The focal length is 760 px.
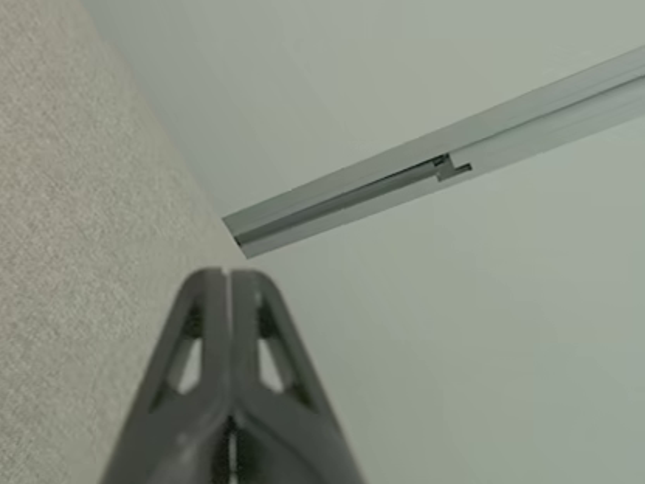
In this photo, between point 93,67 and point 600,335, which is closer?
point 93,67

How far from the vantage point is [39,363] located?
0.23 metres

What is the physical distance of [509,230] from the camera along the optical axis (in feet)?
2.71

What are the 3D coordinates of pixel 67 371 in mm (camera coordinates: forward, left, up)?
(240, 83, -42)

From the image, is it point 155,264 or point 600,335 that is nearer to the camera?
point 155,264

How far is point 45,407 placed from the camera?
224mm

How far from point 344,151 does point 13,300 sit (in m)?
0.56

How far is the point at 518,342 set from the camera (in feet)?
2.97

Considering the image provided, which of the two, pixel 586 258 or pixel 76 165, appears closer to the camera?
pixel 76 165

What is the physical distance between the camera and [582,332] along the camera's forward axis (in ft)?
2.95

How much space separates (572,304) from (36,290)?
739 mm

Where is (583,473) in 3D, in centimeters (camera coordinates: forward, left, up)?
(102.2, -33.7, -30.2)

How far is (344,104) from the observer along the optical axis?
73.3 cm

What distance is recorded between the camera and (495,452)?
1.00 meters

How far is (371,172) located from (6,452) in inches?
23.89

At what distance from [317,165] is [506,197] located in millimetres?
199

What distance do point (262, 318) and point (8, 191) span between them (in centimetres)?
17.7

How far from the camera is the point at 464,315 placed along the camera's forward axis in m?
0.89

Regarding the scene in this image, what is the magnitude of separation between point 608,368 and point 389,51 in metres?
0.48

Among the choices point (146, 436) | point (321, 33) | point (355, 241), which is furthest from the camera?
point (355, 241)

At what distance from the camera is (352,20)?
685mm

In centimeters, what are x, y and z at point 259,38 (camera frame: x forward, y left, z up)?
(69.0, 5.8, 18.6)

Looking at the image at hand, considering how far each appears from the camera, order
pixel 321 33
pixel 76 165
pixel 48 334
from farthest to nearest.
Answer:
pixel 321 33 → pixel 76 165 → pixel 48 334
